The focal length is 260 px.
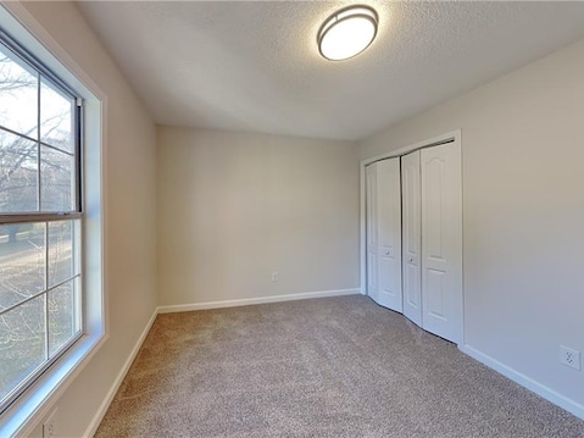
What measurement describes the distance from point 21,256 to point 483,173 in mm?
3120

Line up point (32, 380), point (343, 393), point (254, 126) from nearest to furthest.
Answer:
point (32, 380)
point (343, 393)
point (254, 126)

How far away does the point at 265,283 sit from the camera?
11.5 feet

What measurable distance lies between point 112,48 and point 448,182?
2972 millimetres

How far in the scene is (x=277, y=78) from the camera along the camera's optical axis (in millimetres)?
2016

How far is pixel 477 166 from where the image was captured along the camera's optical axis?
2.44 metres

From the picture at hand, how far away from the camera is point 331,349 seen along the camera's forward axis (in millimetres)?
2407

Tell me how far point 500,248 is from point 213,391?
8.02ft

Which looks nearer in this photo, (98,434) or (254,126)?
(98,434)

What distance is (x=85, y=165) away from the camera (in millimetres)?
1355

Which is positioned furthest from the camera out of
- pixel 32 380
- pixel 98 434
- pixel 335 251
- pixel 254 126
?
pixel 335 251

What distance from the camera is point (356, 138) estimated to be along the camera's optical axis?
12.7ft

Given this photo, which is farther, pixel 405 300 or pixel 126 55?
pixel 405 300

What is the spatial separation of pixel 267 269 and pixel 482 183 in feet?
8.02

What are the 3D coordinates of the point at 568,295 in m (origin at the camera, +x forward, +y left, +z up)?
(1.93, -1.73, -0.49)

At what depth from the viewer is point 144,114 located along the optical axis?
235 centimetres

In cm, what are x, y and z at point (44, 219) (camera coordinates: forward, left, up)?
(103, 116, 0)

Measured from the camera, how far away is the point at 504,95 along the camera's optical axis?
2236 mm

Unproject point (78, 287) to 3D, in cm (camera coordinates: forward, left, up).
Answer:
(133, 127, -41)

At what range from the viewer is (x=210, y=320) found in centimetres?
286

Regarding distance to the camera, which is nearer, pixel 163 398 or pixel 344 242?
pixel 163 398

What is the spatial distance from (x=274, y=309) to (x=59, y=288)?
2.45 meters

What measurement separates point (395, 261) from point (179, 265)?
9.01 ft
